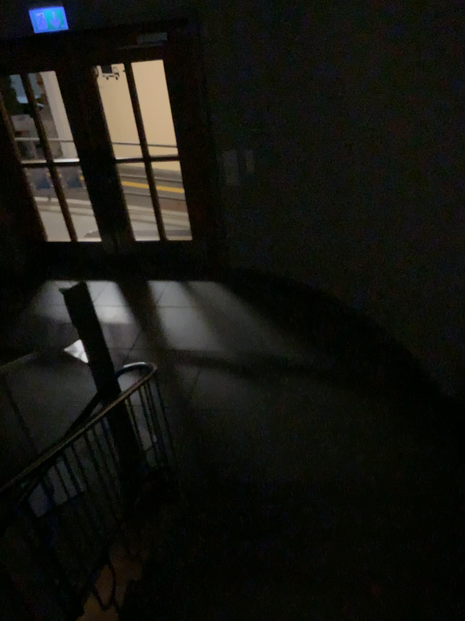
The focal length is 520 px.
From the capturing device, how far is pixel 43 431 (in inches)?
152

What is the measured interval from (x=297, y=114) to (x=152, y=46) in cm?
149

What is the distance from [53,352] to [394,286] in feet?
9.83

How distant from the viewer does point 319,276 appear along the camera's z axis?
488 centimetres

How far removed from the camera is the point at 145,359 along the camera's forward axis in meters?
4.39

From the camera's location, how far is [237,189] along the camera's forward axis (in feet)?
16.4

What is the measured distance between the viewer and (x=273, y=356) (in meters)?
4.29

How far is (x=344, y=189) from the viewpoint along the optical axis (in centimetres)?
414

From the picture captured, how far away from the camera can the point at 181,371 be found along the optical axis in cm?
426

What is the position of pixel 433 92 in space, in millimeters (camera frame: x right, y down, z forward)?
(1173, -1226, 3023)

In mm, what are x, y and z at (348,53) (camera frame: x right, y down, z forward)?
(806, -1717, 3576)

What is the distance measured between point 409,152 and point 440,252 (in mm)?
677

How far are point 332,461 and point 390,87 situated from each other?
7.94ft

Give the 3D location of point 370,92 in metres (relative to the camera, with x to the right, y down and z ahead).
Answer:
(0.94, -1.43, 3.52)

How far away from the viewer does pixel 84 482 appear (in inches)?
96.9

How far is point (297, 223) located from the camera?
478cm

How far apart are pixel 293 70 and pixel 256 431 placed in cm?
273
